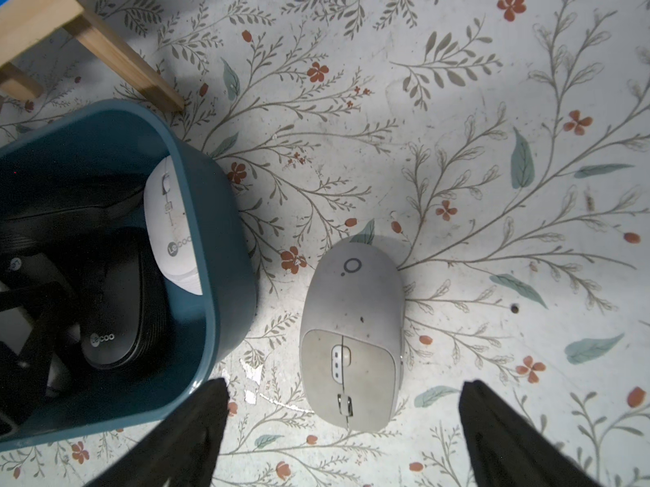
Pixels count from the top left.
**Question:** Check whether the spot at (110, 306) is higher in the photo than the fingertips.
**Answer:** Yes.

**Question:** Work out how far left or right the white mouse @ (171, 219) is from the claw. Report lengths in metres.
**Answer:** 0.12 metres left, approximately.

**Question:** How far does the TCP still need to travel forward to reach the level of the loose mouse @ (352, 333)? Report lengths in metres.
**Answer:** 0.05 metres along the approach axis.

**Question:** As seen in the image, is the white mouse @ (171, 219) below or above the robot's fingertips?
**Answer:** The white mouse @ (171, 219) appears above the robot's fingertips in the image.

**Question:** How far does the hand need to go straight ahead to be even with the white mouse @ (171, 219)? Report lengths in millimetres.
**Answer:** 104 millimetres more.

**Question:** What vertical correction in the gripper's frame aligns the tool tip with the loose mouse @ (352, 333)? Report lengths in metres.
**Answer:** The gripper should go 0.02 metres down.

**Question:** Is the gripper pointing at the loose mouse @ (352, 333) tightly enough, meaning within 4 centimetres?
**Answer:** yes

